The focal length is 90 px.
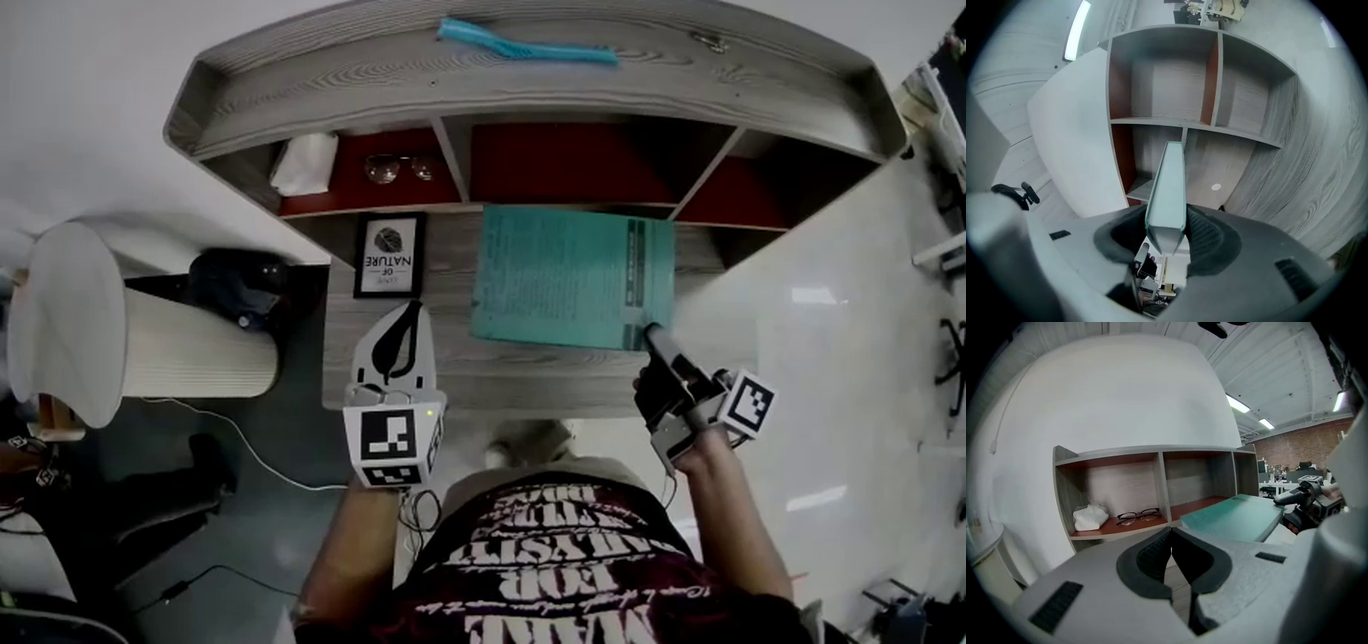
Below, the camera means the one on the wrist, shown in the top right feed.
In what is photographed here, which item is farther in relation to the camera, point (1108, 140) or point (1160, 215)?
point (1108, 140)

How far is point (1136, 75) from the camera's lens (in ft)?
0.867

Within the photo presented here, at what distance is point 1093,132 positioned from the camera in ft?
1.289

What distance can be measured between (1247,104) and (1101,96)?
1.911 ft

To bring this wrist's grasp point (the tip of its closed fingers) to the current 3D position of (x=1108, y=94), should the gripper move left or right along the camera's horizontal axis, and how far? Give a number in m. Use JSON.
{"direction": "left", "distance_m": 0.152}

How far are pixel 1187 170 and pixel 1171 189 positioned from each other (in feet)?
1.107

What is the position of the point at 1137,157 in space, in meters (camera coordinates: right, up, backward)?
(-0.139, 0.013, -0.431)

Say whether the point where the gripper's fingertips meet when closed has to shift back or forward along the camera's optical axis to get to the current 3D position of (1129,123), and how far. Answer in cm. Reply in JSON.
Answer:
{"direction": "forward", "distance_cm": 12.1}

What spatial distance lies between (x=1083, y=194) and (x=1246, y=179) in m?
1.285

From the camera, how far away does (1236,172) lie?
1.311ft

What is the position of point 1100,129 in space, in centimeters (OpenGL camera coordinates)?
(-31.5, 14.1, -38.2)

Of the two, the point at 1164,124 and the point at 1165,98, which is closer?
the point at 1164,124

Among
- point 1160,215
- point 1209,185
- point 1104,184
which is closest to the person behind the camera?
point 1160,215

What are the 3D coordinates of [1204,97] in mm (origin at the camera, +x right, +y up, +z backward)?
(119, 198, -257)

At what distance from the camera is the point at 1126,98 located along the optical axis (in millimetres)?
283

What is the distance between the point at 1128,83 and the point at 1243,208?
2.306 feet

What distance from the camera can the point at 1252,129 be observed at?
30.1 centimetres

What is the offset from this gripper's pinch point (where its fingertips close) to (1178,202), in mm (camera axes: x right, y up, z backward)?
(19, 8, 12)

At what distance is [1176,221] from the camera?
3.05 inches

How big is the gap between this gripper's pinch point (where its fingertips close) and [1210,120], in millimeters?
207

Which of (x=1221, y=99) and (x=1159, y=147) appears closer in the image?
(x=1221, y=99)

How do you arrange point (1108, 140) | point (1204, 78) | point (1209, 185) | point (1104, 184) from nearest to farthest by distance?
point (1204, 78) → point (1108, 140) → point (1209, 185) → point (1104, 184)

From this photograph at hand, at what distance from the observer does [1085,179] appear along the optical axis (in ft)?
1.950

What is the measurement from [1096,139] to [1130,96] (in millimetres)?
283

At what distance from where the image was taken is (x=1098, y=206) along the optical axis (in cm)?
77.8

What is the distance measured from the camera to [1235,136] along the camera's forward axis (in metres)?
0.327

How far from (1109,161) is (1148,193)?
0.905 ft
